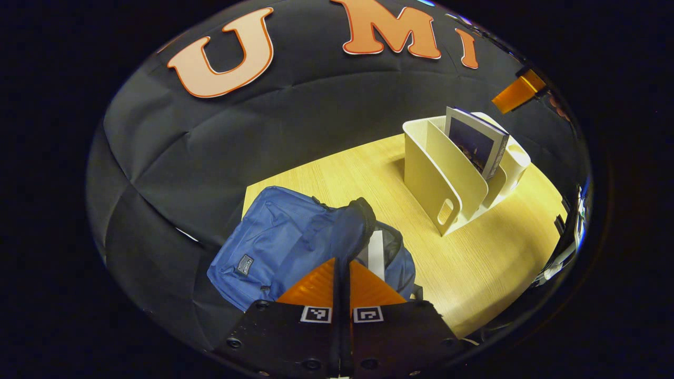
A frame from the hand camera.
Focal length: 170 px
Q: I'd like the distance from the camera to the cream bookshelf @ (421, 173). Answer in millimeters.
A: 330 mm.
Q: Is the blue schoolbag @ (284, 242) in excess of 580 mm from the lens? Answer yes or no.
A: No.
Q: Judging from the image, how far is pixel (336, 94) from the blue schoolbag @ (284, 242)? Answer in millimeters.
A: 462 mm.
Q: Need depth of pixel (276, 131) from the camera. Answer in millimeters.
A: 462 mm.
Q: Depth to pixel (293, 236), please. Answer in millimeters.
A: 315 mm.
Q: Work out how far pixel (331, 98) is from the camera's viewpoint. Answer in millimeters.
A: 418 mm.
